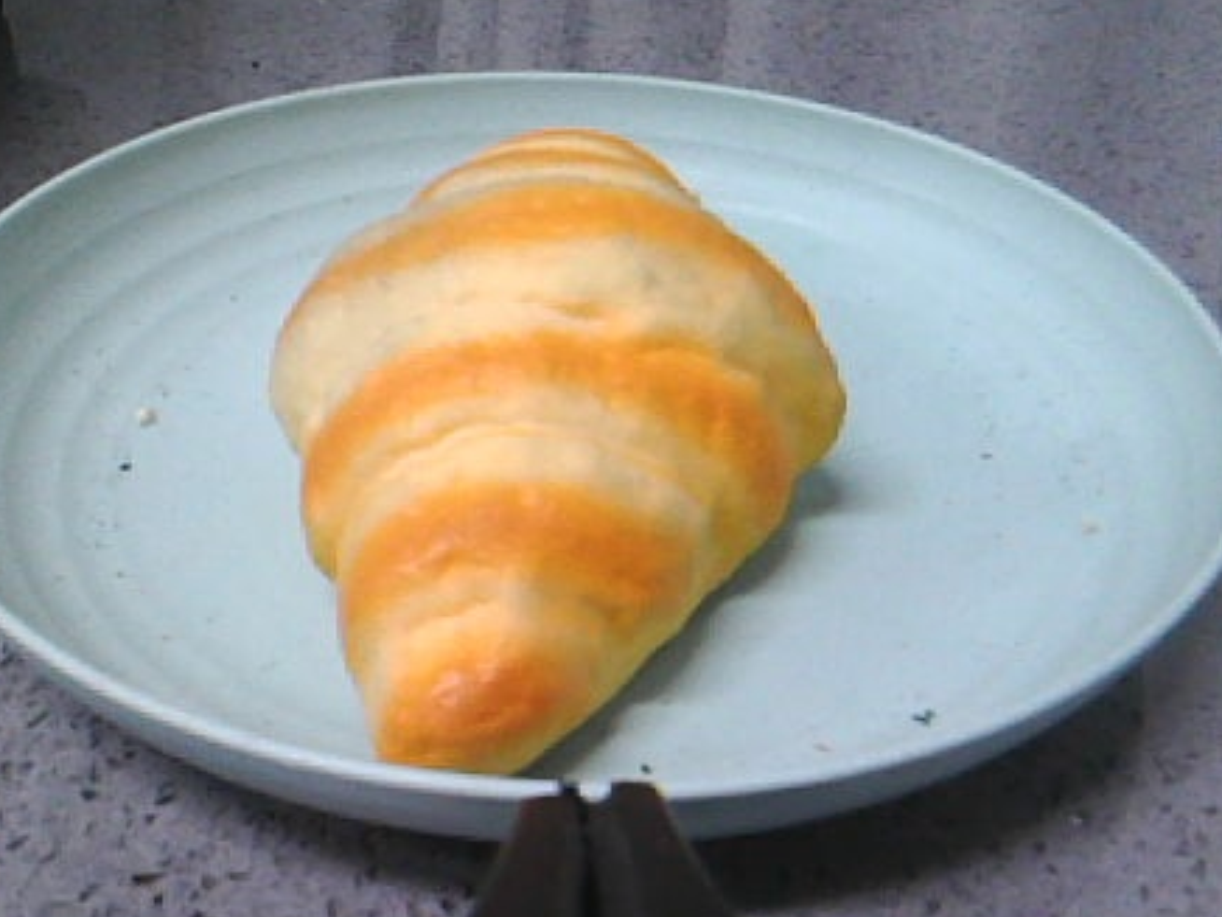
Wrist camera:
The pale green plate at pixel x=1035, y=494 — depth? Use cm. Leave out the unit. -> 22
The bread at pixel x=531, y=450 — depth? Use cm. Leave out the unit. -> 17
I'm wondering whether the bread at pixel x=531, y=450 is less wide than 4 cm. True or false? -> false
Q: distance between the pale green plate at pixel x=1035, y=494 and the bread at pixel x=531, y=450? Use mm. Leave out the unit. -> 93
